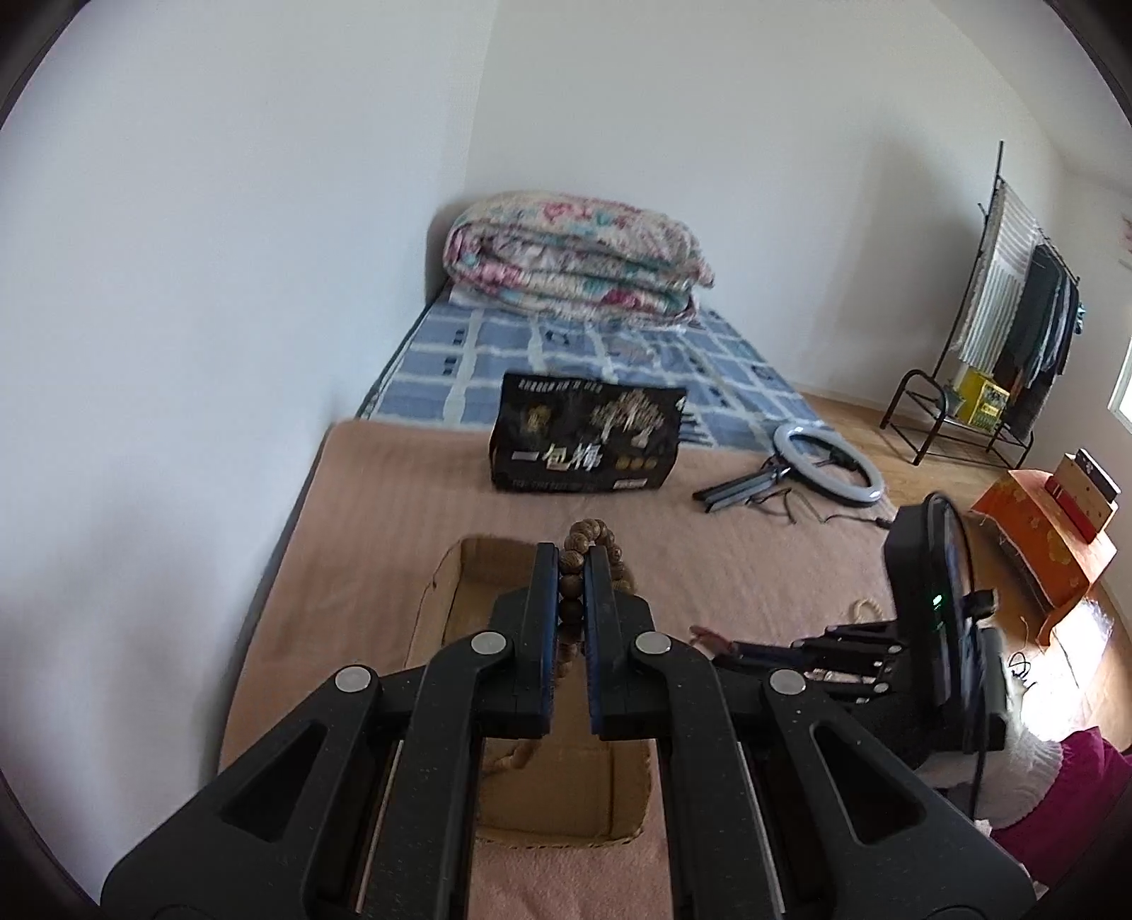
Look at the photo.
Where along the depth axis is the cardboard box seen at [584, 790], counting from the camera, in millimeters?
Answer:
I'd estimate 260 millimeters.
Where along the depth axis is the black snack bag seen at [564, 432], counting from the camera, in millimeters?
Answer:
I'd estimate 519 millimeters.
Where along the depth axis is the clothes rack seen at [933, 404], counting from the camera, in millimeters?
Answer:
I'd estimate 1589 millimeters.
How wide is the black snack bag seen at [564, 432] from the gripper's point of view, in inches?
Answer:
I'd say 5.7 inches.
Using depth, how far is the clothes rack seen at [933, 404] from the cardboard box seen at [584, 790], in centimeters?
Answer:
About 228.8 centimeters apart.
